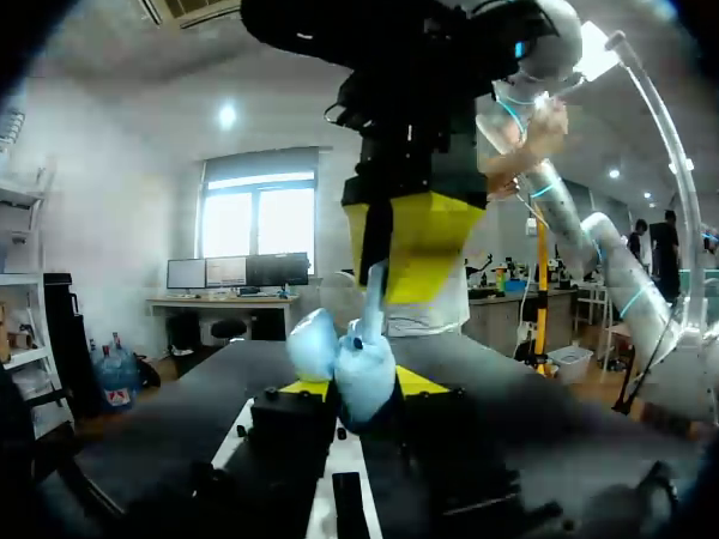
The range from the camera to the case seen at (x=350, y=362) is 0.3 feet.
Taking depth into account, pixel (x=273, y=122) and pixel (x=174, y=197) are 5.1 feet apart.
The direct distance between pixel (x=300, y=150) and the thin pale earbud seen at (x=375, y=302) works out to 10.5 feet.
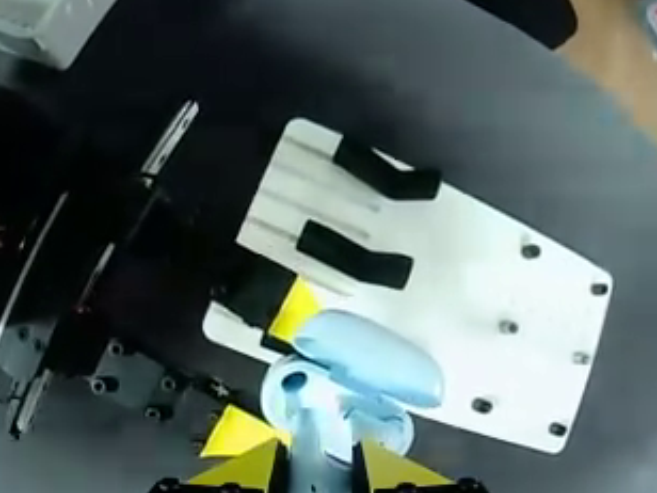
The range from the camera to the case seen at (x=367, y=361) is 0.4 feet.
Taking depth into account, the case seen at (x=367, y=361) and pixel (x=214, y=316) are 0.6 feet apart.
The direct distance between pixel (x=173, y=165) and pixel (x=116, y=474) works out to 0.7 feet.
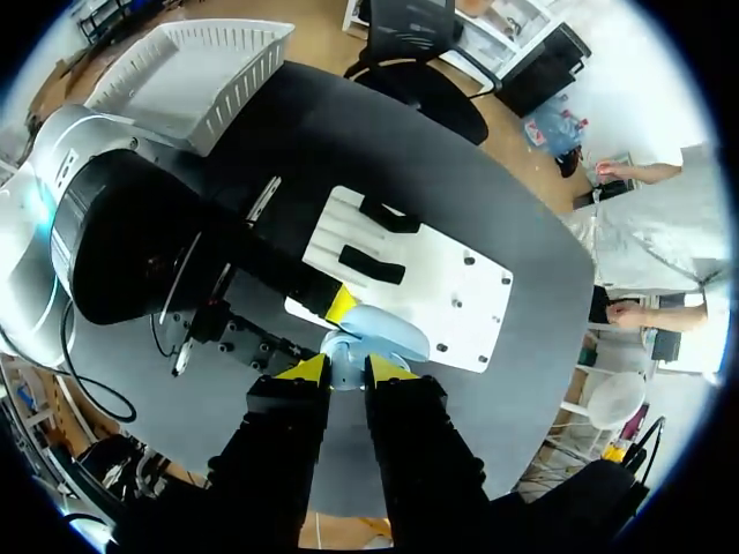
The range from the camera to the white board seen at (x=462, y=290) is 1.0 feet.
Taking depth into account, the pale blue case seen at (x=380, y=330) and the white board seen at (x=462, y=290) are 0.8 feet apart.
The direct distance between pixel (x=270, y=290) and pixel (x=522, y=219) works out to 1.4 feet.
